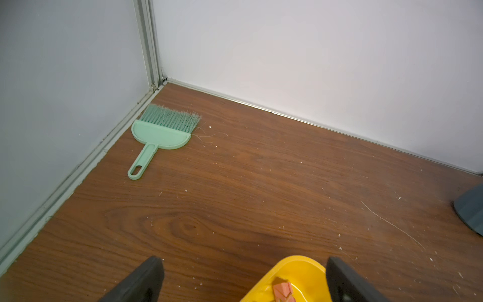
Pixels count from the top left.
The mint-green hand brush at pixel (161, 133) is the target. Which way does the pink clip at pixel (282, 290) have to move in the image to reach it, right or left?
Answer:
left
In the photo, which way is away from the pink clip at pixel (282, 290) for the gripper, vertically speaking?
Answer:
up
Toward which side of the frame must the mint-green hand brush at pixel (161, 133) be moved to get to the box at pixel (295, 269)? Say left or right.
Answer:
right
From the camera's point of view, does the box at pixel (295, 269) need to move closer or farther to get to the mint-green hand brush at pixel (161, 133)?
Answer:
farther
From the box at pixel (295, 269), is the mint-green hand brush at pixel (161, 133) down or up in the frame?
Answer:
up
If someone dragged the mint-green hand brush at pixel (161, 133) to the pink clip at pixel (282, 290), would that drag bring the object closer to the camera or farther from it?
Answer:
closer
